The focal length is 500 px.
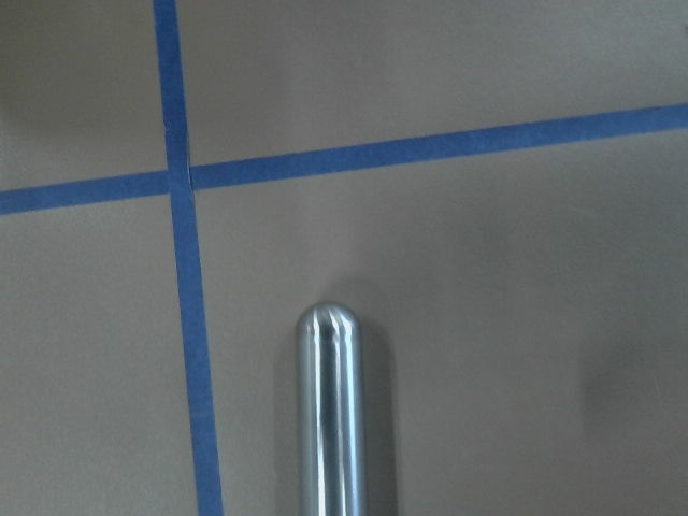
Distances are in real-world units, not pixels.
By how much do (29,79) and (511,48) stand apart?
19.8cm

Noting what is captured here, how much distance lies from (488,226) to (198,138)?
120mm

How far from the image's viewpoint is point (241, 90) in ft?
0.66

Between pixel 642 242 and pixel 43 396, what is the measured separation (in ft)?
0.79

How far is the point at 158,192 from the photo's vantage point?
202mm

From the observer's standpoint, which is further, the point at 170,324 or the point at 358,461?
the point at 170,324

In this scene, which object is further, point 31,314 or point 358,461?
point 31,314

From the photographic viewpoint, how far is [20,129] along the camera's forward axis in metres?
0.21

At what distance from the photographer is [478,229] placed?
0.19 meters

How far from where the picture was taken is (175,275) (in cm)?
19.9

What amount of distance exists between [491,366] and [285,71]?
14.1 cm

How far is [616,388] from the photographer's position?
0.19 metres

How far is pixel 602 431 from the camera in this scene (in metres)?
0.18

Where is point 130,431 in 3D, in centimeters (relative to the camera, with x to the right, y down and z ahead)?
(-8.4, 6.7, 19.7)

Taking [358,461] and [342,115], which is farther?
[342,115]

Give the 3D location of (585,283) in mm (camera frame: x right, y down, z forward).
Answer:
(91, 8, 188)

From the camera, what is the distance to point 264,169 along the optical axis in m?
0.20

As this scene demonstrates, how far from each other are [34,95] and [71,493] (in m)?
0.16

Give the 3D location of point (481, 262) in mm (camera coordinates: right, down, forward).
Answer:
(52, 1, 192)

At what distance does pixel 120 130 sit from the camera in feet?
0.67

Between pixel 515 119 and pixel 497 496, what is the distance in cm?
14.3
